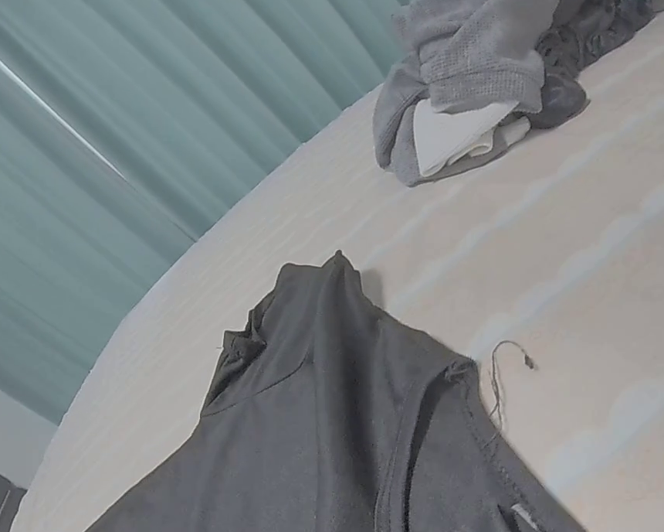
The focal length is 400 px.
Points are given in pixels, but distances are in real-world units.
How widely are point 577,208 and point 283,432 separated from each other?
0.707 feet

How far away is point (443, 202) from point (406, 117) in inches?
5.27

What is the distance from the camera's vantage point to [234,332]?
0.339 metres

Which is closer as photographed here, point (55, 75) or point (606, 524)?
point (606, 524)

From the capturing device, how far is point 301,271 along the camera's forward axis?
0.358m

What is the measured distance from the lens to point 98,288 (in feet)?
5.889

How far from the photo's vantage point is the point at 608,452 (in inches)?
4.07

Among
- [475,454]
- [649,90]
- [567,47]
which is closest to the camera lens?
[475,454]

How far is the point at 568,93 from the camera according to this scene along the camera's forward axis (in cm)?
28.2

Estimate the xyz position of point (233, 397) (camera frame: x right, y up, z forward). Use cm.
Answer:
(-7.9, -10.0, 30.0)

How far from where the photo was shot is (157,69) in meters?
1.417

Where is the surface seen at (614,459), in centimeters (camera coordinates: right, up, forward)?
(9.3, -5.8, 10.0)

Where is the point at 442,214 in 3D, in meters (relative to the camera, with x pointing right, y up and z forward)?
(0.082, 0.040, 0.300)

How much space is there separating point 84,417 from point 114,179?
110.9cm

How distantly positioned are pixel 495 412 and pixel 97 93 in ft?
5.800

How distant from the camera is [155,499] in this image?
0.275 meters

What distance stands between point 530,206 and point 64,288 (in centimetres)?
210.9

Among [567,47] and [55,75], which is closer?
[567,47]

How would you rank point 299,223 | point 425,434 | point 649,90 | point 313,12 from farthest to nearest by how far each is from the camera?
point 313,12 → point 299,223 → point 649,90 → point 425,434

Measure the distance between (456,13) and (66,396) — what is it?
2631 mm

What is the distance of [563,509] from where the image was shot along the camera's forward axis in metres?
0.099

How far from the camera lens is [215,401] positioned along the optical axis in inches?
12.45
